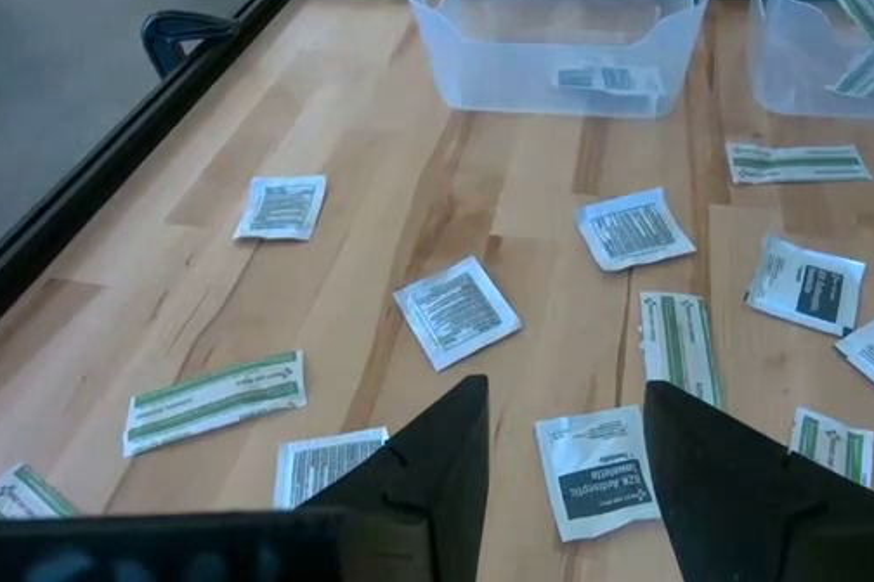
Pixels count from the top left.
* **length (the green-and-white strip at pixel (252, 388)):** 8.8 cm
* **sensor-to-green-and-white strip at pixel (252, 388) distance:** 28.6 cm
